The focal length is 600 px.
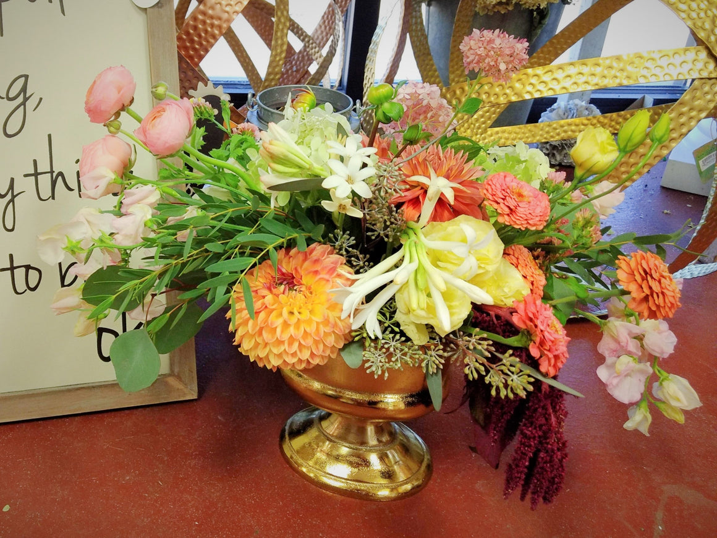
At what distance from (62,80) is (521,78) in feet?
1.57

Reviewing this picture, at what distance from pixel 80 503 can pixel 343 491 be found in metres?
0.22

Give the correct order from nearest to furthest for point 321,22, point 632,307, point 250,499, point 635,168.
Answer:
1. point 632,307
2. point 250,499
3. point 635,168
4. point 321,22

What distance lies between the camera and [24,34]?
1.58ft

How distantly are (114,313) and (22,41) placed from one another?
25 cm

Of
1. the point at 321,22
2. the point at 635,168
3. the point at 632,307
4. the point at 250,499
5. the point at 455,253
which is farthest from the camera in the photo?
the point at 321,22

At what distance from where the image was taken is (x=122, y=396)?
23.3 inches

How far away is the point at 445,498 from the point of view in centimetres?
54

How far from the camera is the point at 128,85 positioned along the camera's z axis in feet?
1.32

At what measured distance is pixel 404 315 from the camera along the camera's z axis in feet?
1.28

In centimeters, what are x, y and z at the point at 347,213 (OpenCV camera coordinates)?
(-1, -4, 38)

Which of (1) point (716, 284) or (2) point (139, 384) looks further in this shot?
(1) point (716, 284)

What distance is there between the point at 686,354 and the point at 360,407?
525mm

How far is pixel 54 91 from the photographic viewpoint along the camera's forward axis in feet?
1.65

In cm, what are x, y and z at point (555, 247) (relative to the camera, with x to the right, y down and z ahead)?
(16, -2, 47)

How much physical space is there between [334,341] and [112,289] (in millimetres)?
168

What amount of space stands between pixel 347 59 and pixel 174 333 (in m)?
0.76

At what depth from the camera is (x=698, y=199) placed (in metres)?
1.18

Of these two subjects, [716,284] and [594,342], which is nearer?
[594,342]

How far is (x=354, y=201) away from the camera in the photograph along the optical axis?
42 cm

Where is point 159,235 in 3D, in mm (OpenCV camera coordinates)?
(-139, -23, 416)

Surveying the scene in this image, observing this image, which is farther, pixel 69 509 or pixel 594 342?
pixel 594 342

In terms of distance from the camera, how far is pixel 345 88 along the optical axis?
1.10 m
